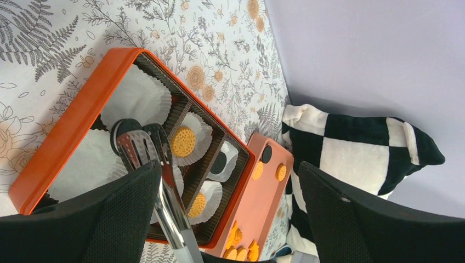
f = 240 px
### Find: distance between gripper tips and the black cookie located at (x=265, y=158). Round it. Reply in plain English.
0.43 meters, roughly.

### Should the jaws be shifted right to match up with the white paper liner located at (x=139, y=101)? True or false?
false

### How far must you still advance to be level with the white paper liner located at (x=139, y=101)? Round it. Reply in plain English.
Looks like 0.15 meters.

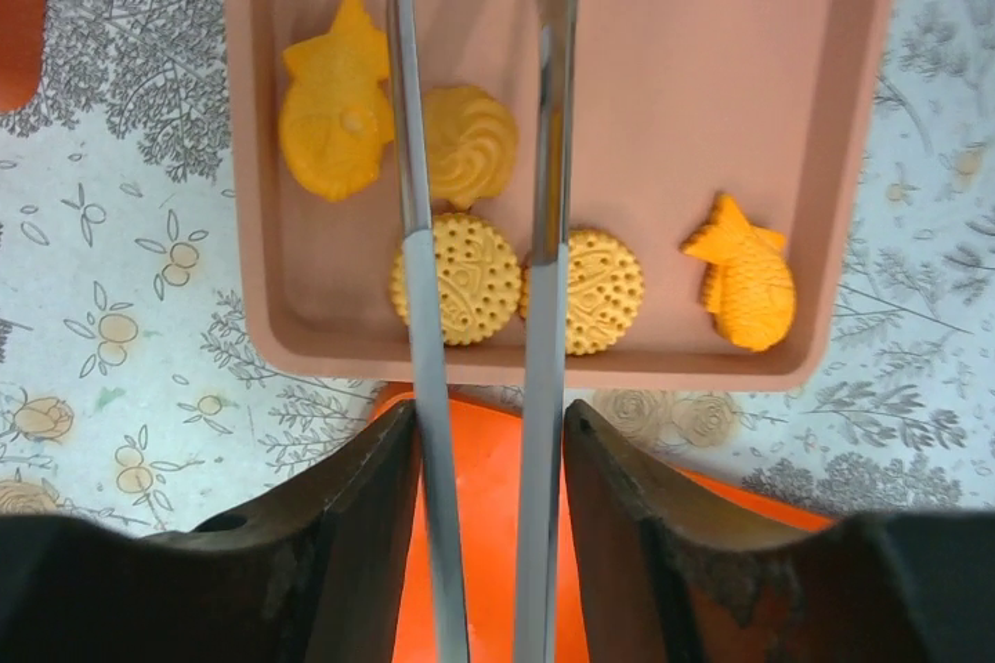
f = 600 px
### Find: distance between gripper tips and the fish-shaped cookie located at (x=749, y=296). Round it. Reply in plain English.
0.14 meters, roughly.

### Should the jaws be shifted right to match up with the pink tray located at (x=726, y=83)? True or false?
true

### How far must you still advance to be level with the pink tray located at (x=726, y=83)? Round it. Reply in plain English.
Looks like 0.14 meters.

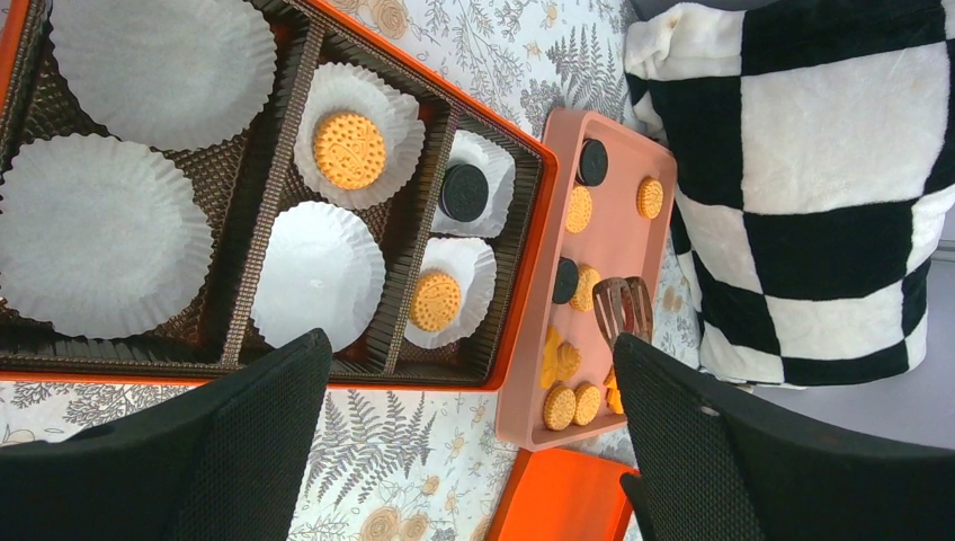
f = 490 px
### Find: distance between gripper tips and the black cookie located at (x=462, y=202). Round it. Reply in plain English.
0.25 meters, roughly.

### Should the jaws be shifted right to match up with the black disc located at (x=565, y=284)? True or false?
true

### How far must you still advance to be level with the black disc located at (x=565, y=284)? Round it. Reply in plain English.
Looks like 0.22 meters.

